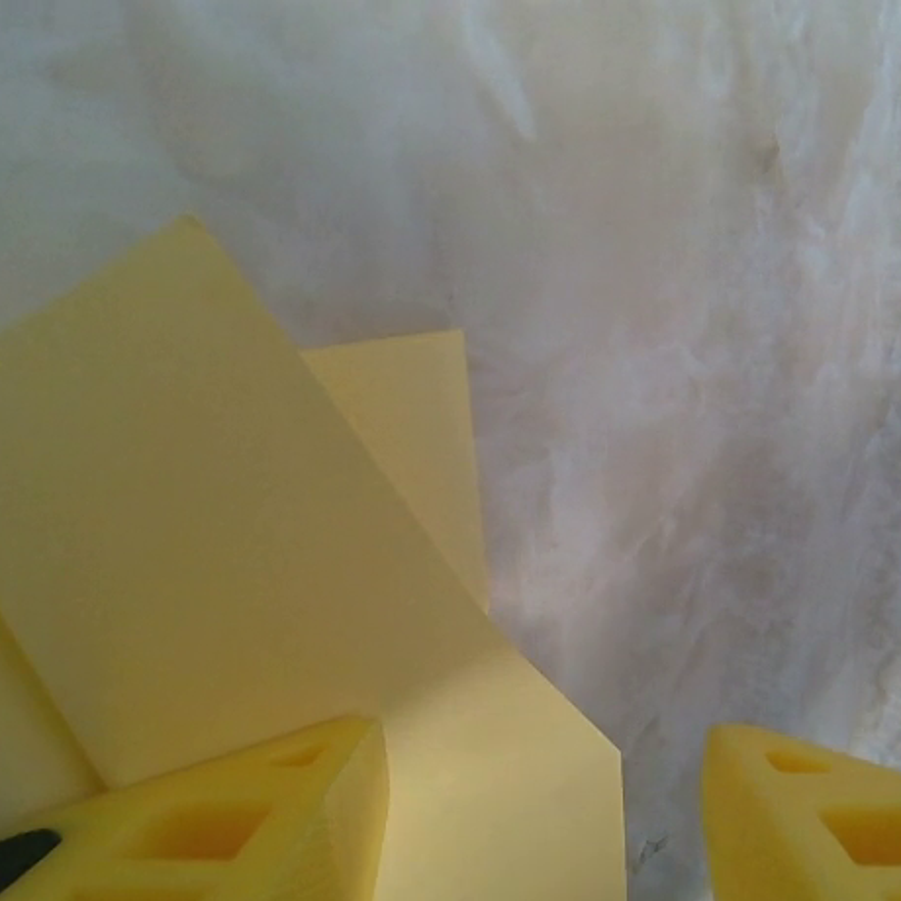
Find the left/right offset of the yellow paper @ <212, 578> relative to the tips of the gripper.
Answer: left 3.6 cm
